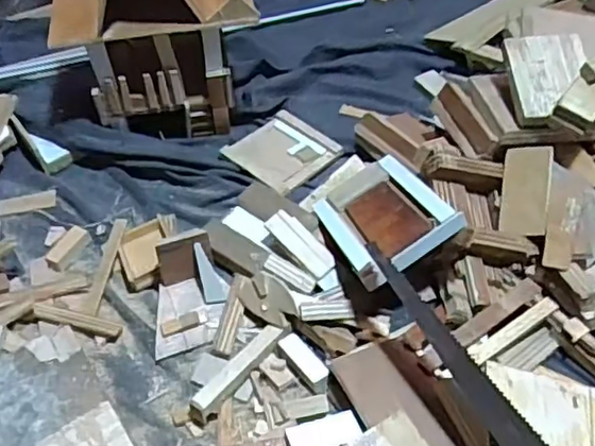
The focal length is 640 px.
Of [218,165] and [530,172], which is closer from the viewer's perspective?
[530,172]

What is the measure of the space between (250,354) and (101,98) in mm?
352

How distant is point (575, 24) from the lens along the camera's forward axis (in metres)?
0.71

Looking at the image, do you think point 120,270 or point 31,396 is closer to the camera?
point 31,396

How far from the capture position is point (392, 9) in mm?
982

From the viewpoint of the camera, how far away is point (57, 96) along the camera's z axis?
32.41 inches

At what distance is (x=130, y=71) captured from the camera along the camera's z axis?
0.72 meters

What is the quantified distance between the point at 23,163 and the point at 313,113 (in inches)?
14.59

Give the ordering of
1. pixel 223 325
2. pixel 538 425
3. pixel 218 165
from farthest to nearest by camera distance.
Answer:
pixel 218 165 > pixel 223 325 > pixel 538 425

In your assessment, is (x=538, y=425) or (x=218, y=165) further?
(x=218, y=165)

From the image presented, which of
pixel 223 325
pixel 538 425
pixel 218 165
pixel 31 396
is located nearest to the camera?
pixel 538 425

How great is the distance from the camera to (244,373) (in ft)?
1.94

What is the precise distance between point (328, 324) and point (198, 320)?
127mm

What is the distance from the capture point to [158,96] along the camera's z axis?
2.467 feet

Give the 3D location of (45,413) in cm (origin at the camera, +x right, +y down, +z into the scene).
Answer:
(-21.9, 16.5, 54.9)

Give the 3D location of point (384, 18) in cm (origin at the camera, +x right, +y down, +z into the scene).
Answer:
(12.7, -30.1, 95.5)

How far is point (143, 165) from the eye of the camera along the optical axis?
74.9 cm

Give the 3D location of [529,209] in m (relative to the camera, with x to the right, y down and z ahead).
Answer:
(0.227, -0.013, 0.642)

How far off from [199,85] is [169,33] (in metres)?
0.07

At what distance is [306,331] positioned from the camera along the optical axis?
616 millimetres

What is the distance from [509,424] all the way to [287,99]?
1.610 ft

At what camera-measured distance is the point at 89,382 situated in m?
0.57
